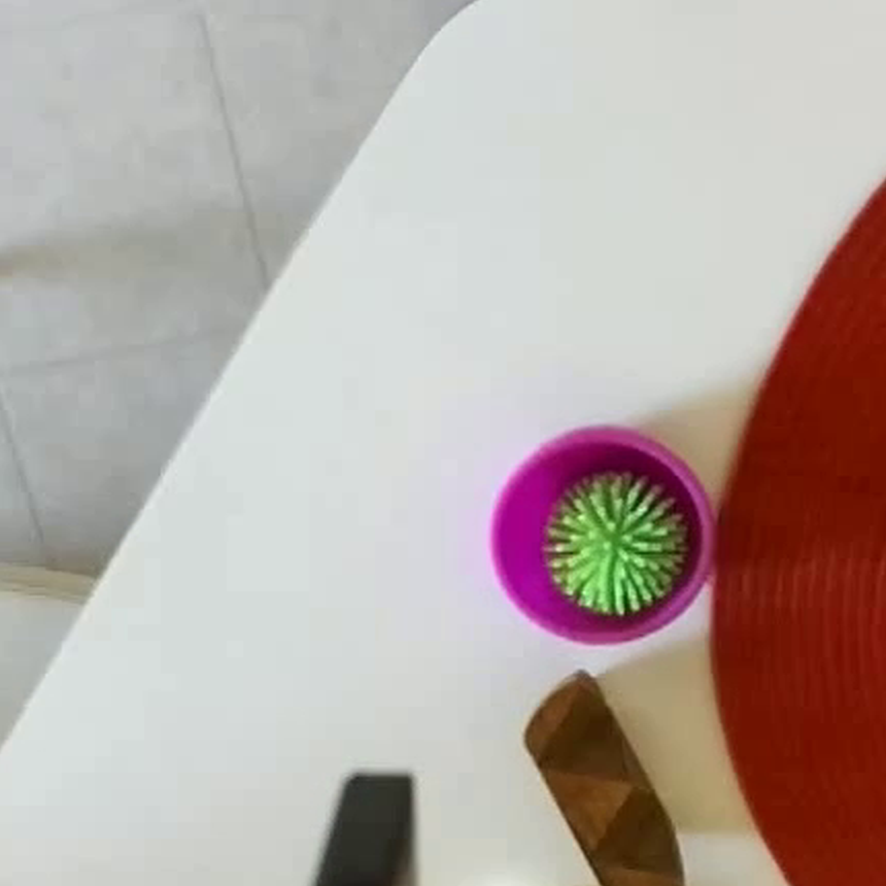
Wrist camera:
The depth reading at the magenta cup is 40.1 centimeters.
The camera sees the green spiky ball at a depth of 39.7 centimeters.
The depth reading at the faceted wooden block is 43.6 centimeters.
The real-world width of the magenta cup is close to 5.8 centimeters.
